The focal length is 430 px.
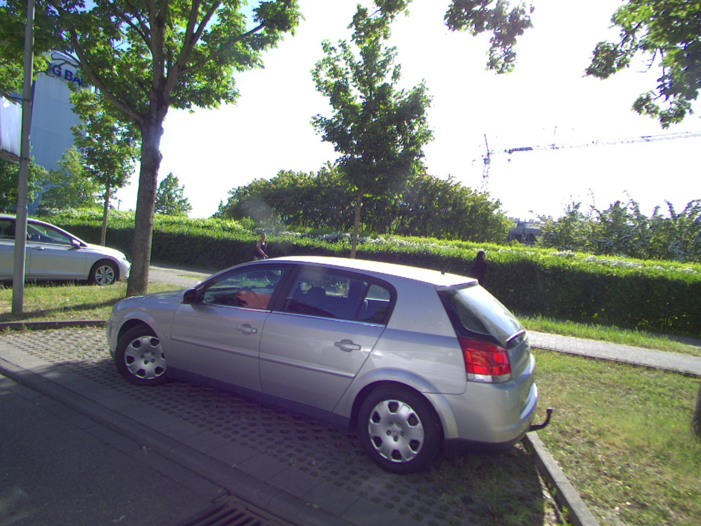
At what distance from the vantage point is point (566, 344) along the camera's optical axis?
749 centimetres

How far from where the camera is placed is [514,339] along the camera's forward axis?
3.20 metres

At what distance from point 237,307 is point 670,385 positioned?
5736 millimetres

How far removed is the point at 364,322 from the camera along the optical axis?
3383 mm

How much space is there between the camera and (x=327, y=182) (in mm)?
31526

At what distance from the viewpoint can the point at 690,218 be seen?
24515mm

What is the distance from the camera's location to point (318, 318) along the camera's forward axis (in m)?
3.81

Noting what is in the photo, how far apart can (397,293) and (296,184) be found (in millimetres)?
30303

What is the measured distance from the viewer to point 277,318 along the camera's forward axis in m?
3.64

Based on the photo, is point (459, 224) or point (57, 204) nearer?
point (459, 224)

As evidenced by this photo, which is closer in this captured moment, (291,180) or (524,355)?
(524,355)

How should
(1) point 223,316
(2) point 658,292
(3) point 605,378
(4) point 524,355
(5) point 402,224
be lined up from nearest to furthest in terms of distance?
1. (4) point 524,355
2. (1) point 223,316
3. (3) point 605,378
4. (2) point 658,292
5. (5) point 402,224

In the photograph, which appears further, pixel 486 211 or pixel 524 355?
pixel 486 211

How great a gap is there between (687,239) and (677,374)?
78.3 ft

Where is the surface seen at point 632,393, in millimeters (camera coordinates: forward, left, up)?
(5378, -3611, -1603)

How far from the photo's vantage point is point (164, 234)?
19590 millimetres

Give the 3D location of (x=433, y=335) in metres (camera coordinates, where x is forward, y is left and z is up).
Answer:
(3.13, -0.60, -0.51)

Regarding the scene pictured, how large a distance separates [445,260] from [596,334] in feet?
18.9

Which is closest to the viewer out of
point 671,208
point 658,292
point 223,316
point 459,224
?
point 223,316

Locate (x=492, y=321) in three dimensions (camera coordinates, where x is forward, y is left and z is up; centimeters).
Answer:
(328, -109, -43)

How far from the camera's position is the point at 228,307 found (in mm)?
3941

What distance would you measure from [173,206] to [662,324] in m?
41.9

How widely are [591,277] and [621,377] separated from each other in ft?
22.6
